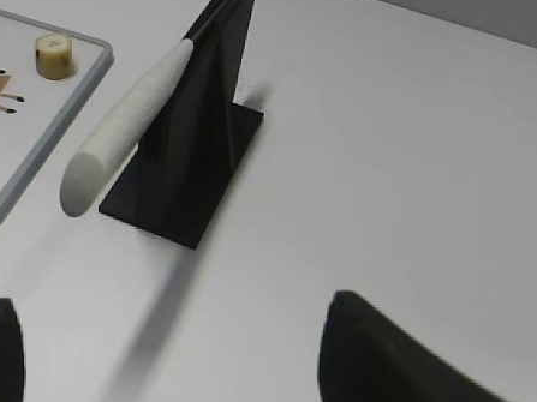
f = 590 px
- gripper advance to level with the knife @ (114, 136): 16.2cm.
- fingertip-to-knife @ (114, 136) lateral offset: Left: 2.5cm.
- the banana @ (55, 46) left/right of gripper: Left.
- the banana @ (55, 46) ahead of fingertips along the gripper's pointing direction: 40.7cm.
